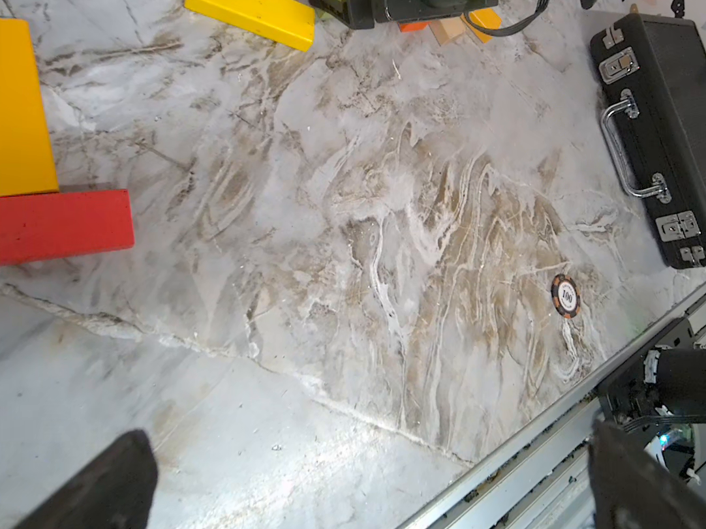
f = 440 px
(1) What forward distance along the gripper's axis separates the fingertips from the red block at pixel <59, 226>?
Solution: 13.1 centimetres
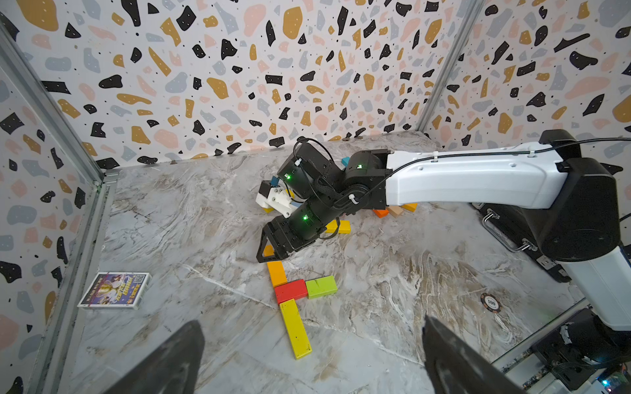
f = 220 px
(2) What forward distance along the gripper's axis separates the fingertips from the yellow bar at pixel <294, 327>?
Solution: 19.4 centimetres
